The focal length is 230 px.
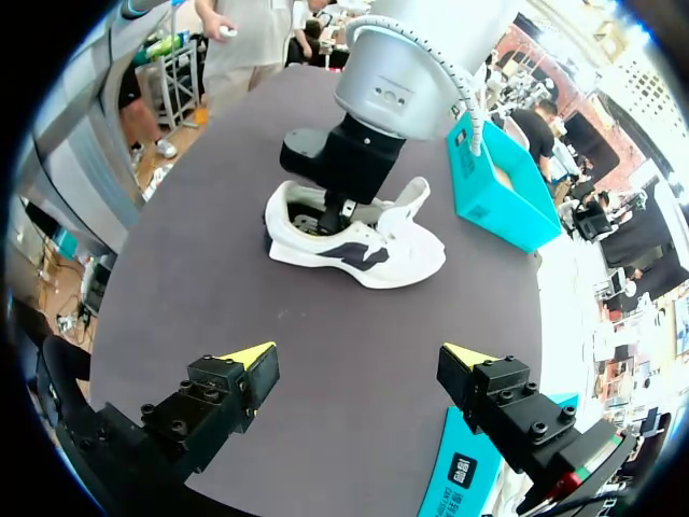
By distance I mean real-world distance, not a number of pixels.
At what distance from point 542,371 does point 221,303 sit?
73.6cm

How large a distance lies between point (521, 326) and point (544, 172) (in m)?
1.73

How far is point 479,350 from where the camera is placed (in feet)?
1.23

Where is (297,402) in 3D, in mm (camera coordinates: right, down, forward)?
(-86, 189, 263)

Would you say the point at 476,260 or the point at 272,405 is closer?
the point at 272,405

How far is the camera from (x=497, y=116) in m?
2.96

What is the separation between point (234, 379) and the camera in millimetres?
65

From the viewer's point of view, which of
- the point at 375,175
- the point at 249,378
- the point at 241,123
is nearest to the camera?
the point at 249,378

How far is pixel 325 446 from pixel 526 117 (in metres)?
2.20

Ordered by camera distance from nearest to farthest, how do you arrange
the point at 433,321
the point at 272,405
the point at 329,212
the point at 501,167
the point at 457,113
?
1. the point at 329,212
2. the point at 272,405
3. the point at 433,321
4. the point at 501,167
5. the point at 457,113

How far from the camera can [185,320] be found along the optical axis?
0.829 ft

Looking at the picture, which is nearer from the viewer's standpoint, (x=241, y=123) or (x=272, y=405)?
(x=272, y=405)

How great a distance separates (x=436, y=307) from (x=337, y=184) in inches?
10.95

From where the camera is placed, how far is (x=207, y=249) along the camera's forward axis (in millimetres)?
301

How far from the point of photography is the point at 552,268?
3.831 feet

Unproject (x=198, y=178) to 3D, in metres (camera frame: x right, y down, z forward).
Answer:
(-0.315, -0.169, 0.338)

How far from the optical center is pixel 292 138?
0.20 m

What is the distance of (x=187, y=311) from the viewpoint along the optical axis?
25.9 cm

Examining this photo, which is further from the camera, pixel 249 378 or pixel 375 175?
pixel 375 175

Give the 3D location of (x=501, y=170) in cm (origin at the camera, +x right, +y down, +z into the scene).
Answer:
(52.8, -35.2, 67.6)

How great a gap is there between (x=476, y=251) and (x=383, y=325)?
287 millimetres

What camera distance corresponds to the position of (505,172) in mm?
681

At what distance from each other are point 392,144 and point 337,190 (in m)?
0.07
